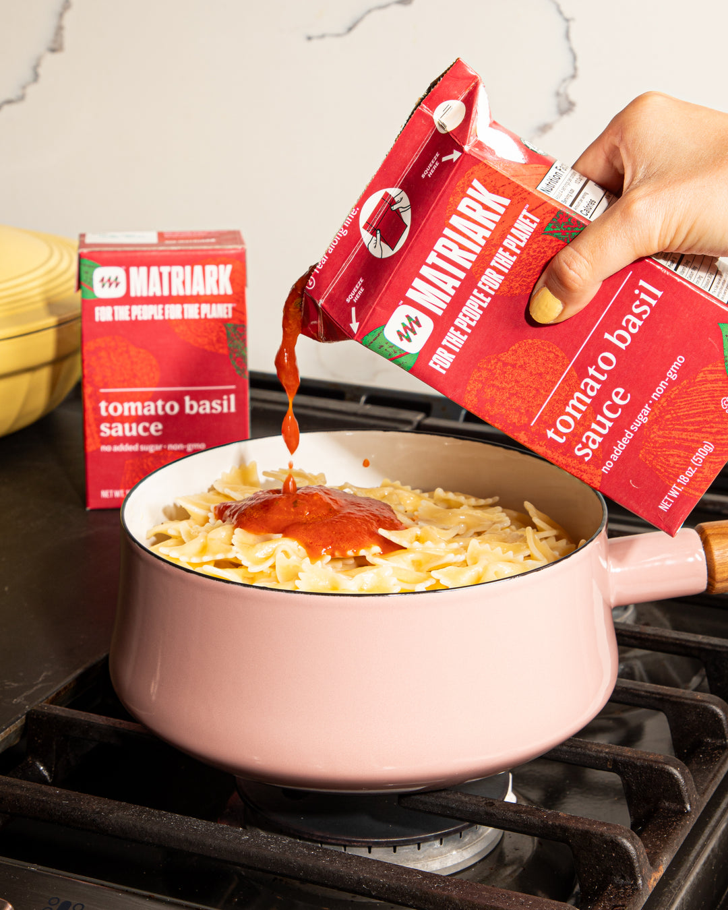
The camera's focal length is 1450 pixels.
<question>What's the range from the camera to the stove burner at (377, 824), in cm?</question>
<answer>57.5 cm.</answer>
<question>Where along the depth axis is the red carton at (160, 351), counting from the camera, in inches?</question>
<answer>32.8 in.</answer>
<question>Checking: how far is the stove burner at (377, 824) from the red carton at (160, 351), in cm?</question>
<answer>35.1 cm.</answer>
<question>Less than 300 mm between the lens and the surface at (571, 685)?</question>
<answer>No.</answer>
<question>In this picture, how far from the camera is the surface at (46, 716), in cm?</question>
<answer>60.3 cm.</answer>
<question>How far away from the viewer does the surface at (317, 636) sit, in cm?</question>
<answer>50.8 cm.</answer>
